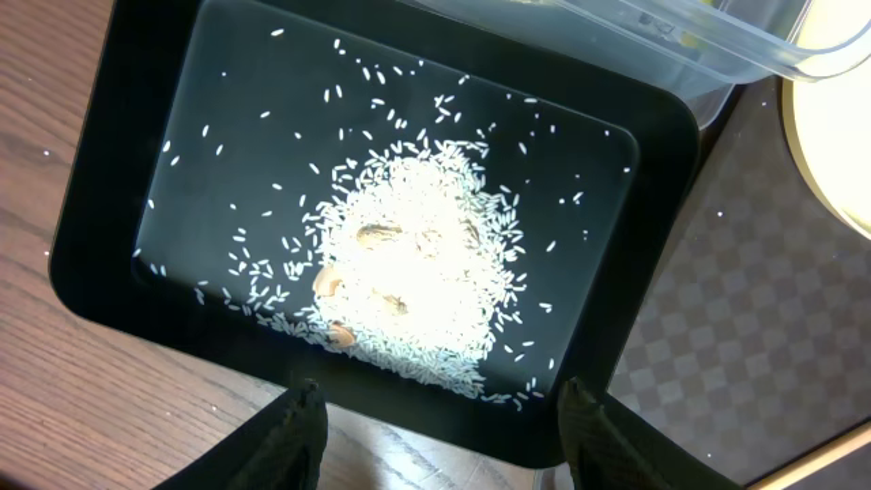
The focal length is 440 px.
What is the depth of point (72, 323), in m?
0.253
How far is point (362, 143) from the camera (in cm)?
23.5
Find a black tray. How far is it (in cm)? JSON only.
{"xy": [596, 271], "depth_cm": 23.8}
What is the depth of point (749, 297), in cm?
24.0
